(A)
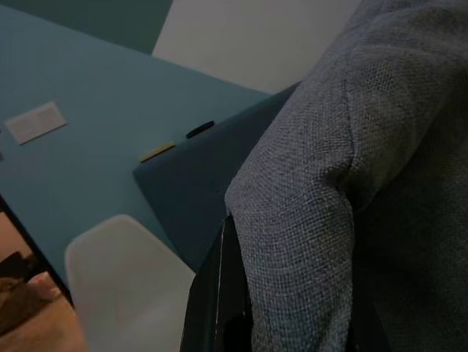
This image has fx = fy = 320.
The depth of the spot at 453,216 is 9.1 cm.
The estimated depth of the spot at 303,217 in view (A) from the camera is 6.4 cm.
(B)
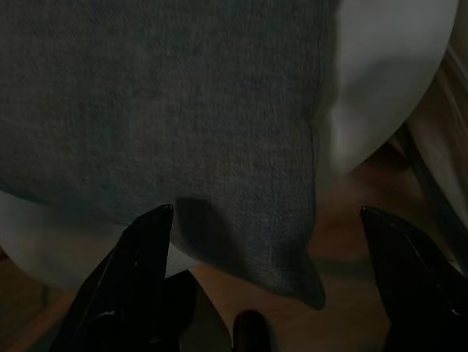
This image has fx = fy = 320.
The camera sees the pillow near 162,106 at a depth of 10.3 cm.
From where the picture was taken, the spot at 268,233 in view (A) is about 6.7 cm away.
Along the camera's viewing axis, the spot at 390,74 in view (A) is 8.2 cm out.
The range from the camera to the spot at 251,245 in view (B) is 10.8 cm.
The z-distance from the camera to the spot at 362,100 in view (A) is 7.5 cm.
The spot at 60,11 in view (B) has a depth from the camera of 11.1 cm.
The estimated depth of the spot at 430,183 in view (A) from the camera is 9.3 cm.
